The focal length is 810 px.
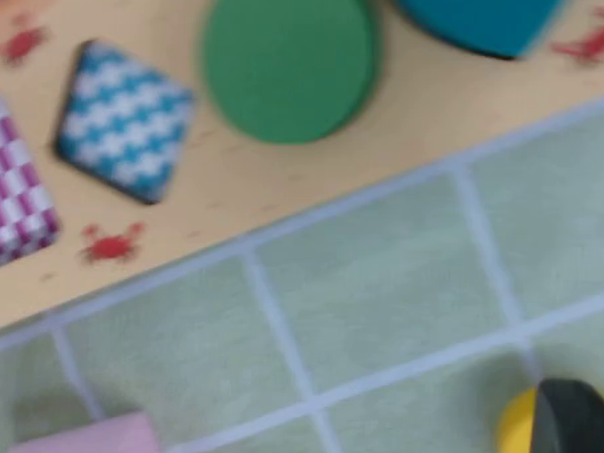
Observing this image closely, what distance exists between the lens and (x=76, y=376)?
192mm

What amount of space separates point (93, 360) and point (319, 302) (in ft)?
0.181

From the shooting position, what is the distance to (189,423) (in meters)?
0.190

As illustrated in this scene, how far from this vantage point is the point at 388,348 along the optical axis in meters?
0.179

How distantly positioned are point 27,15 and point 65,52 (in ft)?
0.037

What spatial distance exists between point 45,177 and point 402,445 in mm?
100

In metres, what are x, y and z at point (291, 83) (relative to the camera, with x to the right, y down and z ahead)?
(-0.002, -0.028, 0.159)

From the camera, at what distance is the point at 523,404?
174 millimetres

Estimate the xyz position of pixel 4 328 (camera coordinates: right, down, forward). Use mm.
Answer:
(-69, 24, 193)

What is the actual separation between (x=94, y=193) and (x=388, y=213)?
64mm

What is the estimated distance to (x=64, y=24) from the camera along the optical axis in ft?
0.574

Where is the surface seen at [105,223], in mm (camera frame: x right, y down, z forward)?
(-43, -1, 180)

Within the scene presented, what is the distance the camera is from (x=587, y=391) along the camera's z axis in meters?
0.105

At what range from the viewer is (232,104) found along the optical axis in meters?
0.162

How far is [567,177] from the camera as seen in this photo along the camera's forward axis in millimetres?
167

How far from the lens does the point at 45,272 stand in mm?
184

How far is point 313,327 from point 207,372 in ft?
0.089

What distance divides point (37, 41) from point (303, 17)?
0.060 m
